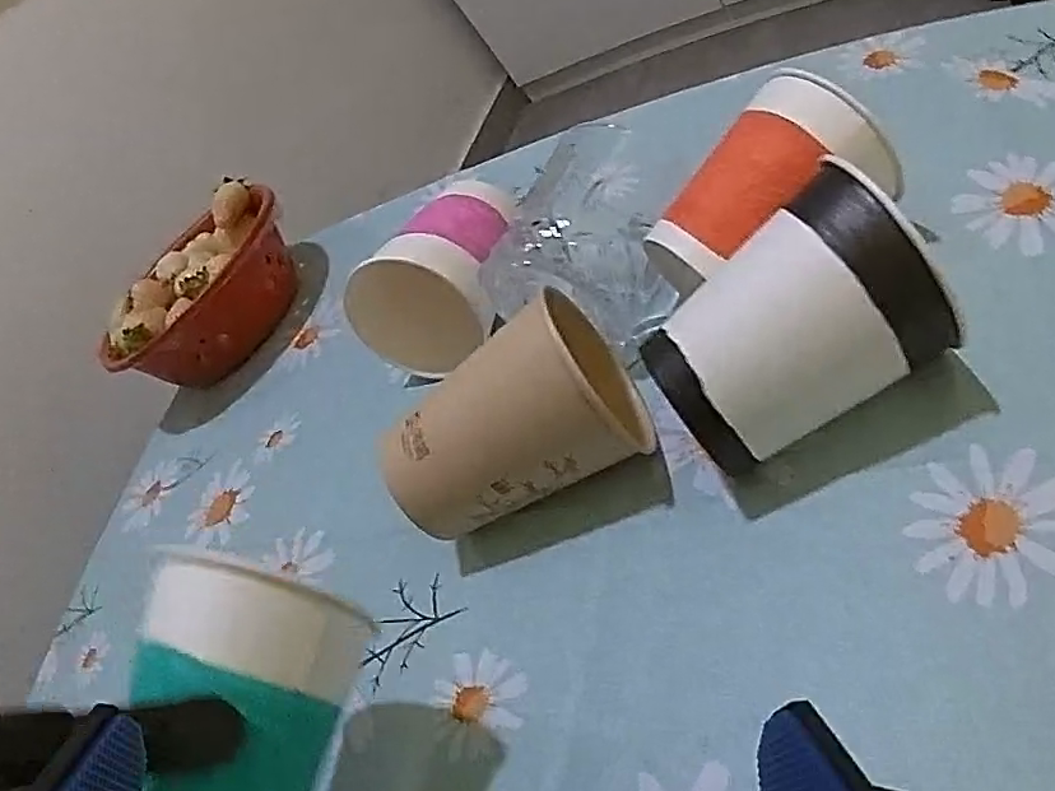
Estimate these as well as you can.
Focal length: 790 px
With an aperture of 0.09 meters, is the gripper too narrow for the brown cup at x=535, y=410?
no
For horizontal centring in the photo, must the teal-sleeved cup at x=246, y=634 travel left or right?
right
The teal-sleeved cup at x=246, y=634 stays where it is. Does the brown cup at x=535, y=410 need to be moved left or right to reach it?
left
